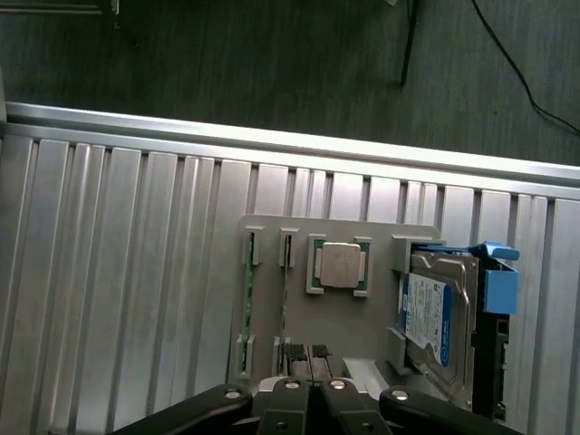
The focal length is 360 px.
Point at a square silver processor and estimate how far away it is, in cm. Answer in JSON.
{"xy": [339, 257], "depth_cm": 35.4}
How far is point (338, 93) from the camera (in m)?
1.245
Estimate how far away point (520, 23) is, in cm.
128.6
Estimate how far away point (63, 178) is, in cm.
37.9
